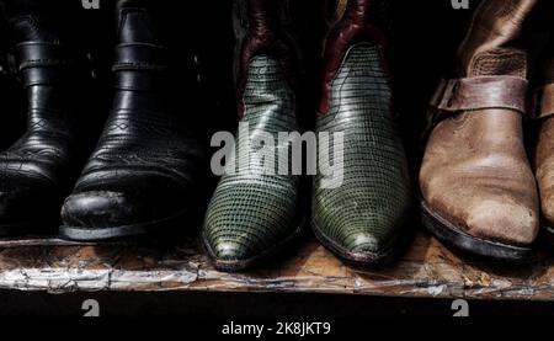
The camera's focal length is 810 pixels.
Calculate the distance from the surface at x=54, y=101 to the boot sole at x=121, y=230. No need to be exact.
23 centimeters
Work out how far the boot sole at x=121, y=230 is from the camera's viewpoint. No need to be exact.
78 centimeters
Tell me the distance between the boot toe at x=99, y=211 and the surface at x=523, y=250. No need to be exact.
40 centimeters
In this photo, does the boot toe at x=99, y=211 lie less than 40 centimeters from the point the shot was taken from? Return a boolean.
false
